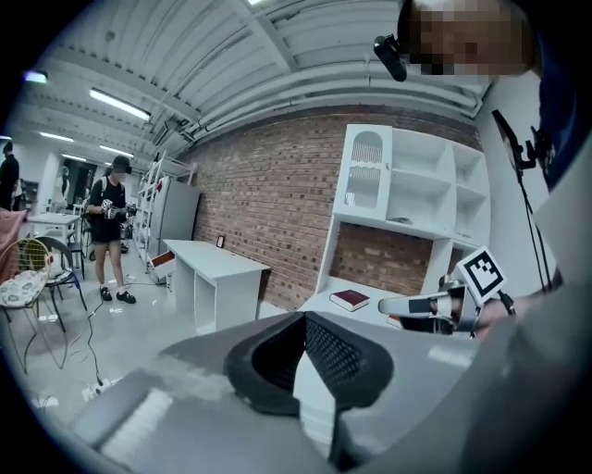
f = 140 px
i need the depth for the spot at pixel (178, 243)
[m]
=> Roughly 1.35 metres.
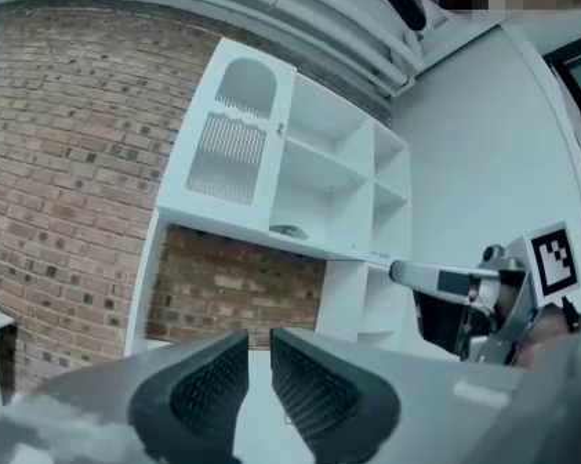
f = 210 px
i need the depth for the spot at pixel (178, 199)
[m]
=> Roughly 0.45 metres.
